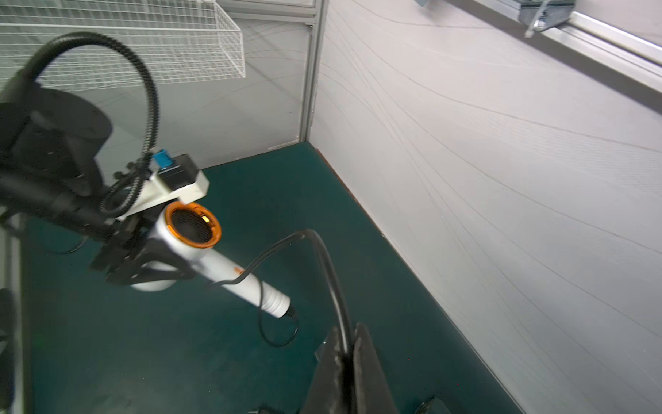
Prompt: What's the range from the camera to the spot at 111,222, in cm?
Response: 28.4 cm.

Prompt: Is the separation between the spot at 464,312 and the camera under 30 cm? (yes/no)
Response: No.

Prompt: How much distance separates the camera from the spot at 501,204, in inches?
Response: 18.1 in.

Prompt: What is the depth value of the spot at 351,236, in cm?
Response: 73.6 cm.

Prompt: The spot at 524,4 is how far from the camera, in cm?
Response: 29.3 cm.

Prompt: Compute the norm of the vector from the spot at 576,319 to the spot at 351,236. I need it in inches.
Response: 19.6 in.

